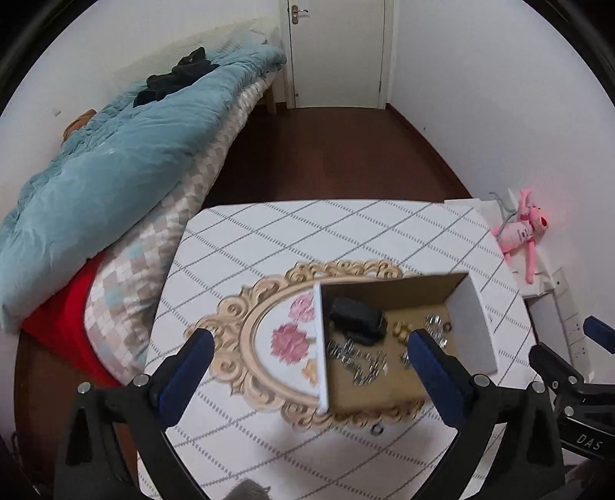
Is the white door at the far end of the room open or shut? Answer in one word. Shut
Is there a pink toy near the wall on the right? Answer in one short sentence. Yes, there is a pink toy near the wall on the right.
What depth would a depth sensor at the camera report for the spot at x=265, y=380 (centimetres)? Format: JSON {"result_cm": 23.7}
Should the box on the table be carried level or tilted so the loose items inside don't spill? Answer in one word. Level
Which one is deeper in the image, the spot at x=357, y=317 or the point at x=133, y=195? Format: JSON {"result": "point at x=133, y=195"}
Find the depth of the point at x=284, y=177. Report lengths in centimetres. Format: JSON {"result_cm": 119.0}
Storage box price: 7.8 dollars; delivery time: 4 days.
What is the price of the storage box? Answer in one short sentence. The storage box costs 7.8 dollars.
